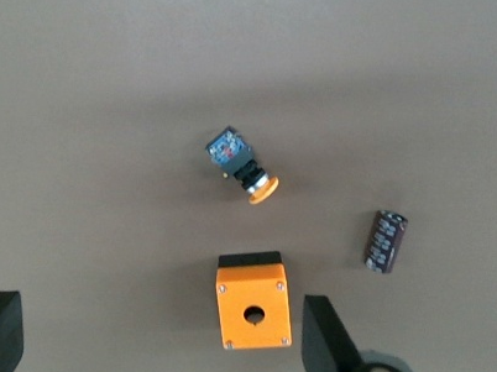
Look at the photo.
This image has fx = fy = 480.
1. From the camera's angle, does the small dark cylinder seen at (387,242) head right if it's pushed away from the orange cube seen at (252,303)?
Options: no | yes
yes
2. Within the frame, could more equal-width items be lined up side by side to the left of the small dark cylinder seen at (387,242) than to its right?
Options: yes | no
yes
3. Which side of the gripper, right or left, faces away from the orange-capped button seen at (241,164) in the camera image?
Options: right | left
left
